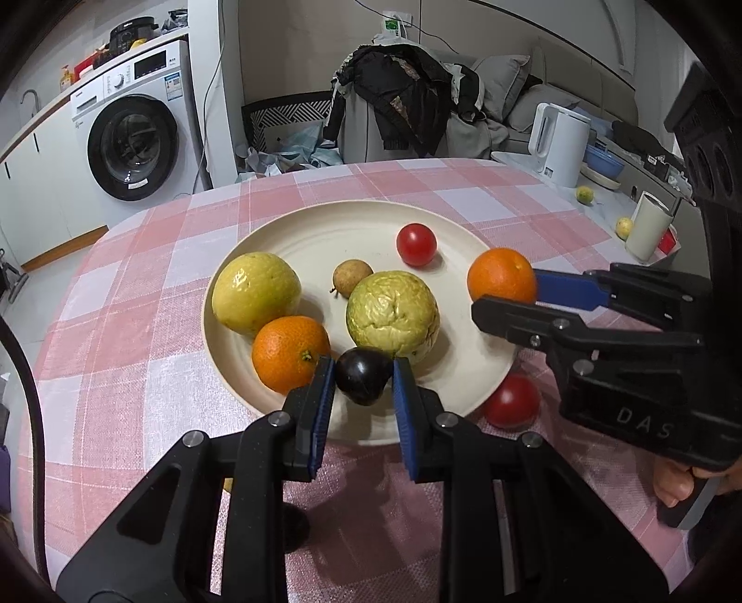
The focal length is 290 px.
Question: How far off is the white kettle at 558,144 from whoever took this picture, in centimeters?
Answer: 68.4 cm

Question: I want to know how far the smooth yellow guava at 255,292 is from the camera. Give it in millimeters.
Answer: 166 mm

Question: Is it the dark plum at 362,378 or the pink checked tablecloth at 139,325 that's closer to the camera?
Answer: the dark plum

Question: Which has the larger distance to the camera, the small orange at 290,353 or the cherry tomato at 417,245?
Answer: the cherry tomato

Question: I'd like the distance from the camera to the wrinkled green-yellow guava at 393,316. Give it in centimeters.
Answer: 15.2 cm

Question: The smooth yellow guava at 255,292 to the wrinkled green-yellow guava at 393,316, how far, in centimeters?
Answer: 8.4 cm

